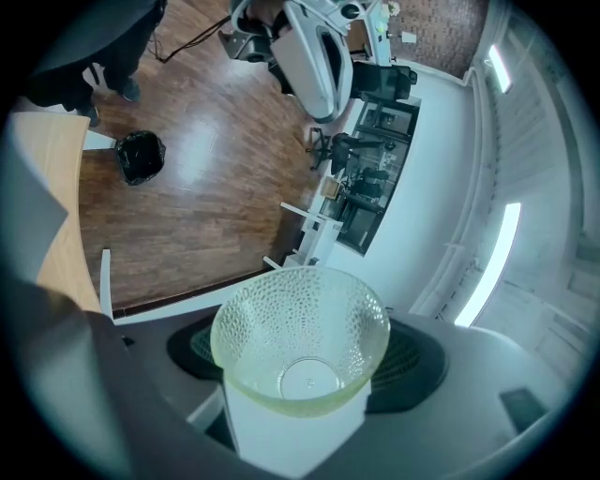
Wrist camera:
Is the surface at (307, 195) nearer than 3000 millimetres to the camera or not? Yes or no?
yes
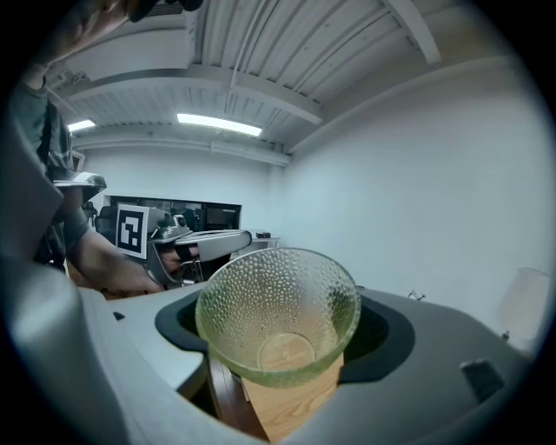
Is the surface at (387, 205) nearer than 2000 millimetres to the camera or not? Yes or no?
yes
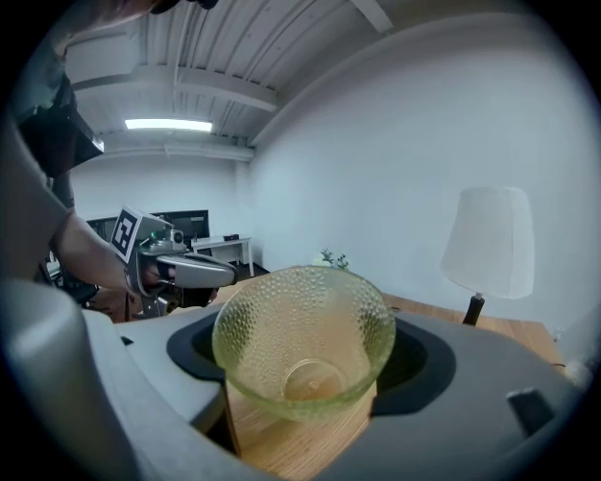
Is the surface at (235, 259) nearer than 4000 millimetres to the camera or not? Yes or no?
yes
